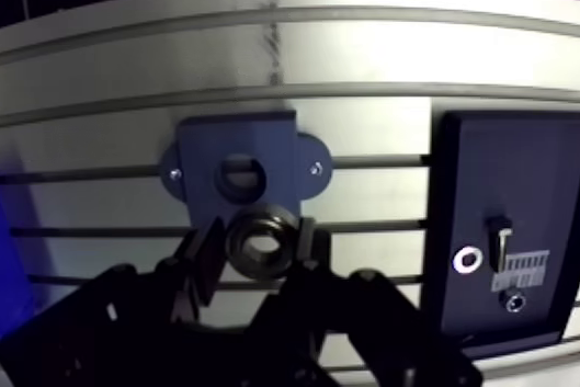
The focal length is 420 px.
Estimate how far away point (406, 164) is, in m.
0.295
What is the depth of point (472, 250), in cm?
30.7
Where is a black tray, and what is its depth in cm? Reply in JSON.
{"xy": [569, 161], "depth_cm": 28.6}
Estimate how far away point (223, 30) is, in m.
0.245
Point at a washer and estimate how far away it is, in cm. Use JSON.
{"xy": [467, 261], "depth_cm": 31.3}
